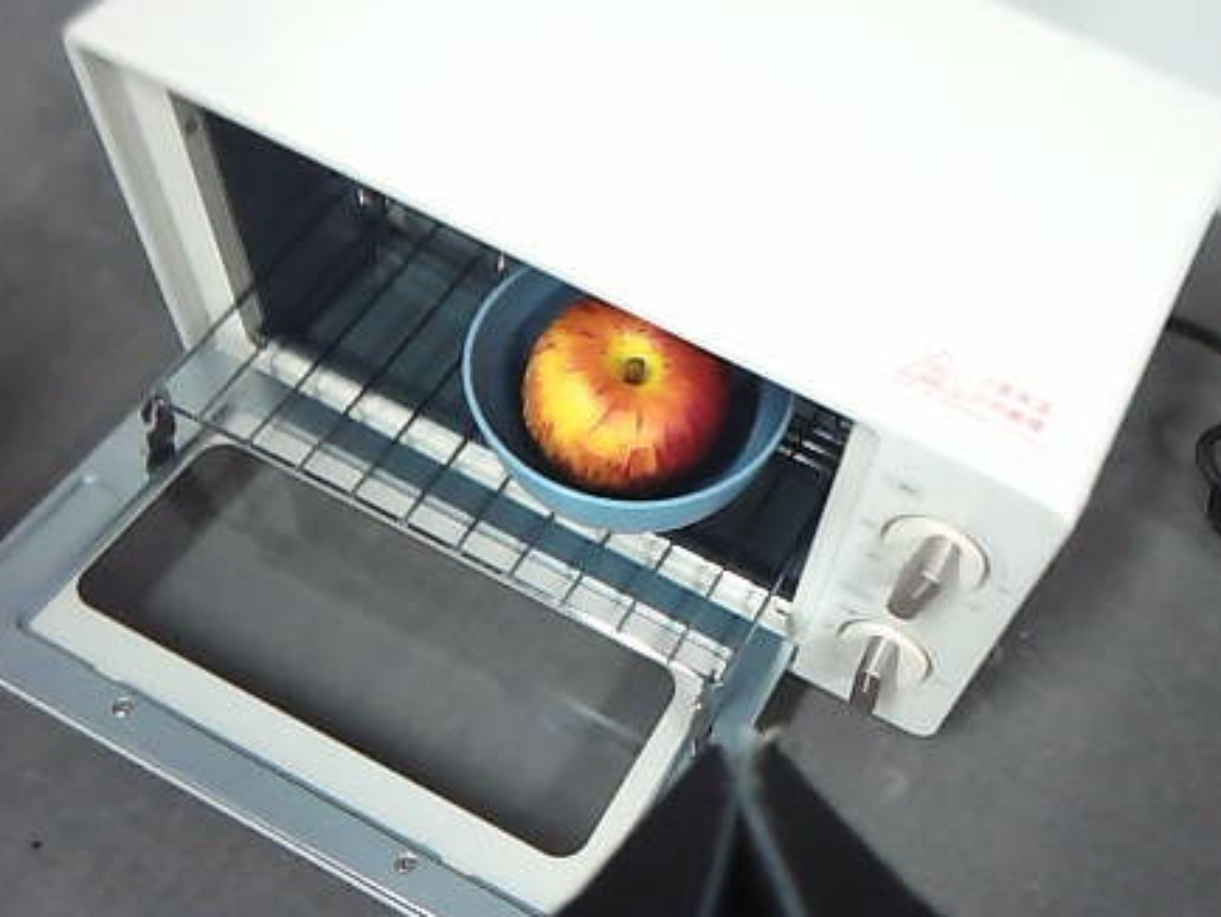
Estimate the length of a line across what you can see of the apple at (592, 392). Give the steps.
True size ≈ 7.1 cm
Opposite edges: (529, 361), (710, 452)
Size in the image = √((710 − 529)² + (452 − 361)²) = 203 px
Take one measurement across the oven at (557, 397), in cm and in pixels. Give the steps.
True size ≈ 34.9 cm
Opposite edges: (130, 208), (1023, 604)
Size in the image = √((1023 − 130)² + (604 − 208)²) = 977 px
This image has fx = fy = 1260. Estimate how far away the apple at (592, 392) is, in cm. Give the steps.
Depth = focal length × true size ÷ size in the image = 1260 × 7.1 ÷ 203 = 44.1 cm
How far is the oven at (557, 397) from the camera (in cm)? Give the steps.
Depth = focal length × true size ÷ size in the image = 1260 × 34.9 ÷ 977 = 45.0 cm
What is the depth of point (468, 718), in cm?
52.4
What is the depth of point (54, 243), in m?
0.614
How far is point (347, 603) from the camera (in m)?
0.543
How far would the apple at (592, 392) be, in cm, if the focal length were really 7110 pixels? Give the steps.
Depth = focal length × true size ÷ size in the image = 7110 × 7.1 ÷ 203 = 248.7 cm
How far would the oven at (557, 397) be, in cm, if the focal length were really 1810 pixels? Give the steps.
Depth = focal length × true size ÷ size in the image = 1810 × 34.9 ÷ 977 = 64.7 cm
